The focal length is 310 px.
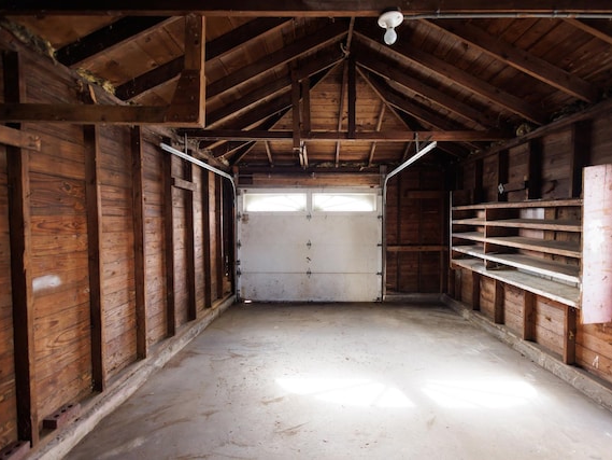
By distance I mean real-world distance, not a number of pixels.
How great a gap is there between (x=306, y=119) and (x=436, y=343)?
306 cm

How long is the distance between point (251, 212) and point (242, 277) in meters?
1.22

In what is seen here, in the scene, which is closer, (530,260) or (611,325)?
(611,325)

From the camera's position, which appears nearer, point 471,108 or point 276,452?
point 276,452

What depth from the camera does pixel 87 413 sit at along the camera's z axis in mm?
2216

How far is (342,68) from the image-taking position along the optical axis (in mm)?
3842

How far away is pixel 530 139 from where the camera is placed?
3377mm

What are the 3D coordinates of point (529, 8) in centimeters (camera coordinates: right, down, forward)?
(119, -118, 161)

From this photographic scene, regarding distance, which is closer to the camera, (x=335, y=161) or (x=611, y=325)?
(x=611, y=325)

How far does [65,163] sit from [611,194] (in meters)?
3.81

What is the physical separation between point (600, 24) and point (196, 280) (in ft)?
15.5

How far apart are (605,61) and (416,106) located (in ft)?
6.81

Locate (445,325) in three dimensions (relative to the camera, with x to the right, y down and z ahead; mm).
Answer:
(1993, 1360, 4338)

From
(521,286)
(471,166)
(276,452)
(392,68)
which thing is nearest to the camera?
(276,452)

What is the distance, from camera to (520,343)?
135 inches

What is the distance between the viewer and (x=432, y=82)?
141 inches

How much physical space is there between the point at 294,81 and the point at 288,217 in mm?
2714

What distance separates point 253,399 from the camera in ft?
8.43

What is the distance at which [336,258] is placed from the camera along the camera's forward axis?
5.81m

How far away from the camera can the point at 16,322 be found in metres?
1.75

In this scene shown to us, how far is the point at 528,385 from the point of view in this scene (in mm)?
2707

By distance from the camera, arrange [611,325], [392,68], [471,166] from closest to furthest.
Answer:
[611,325] → [392,68] → [471,166]

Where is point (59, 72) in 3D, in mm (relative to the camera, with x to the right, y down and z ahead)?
(-1595, -1020, 2078)
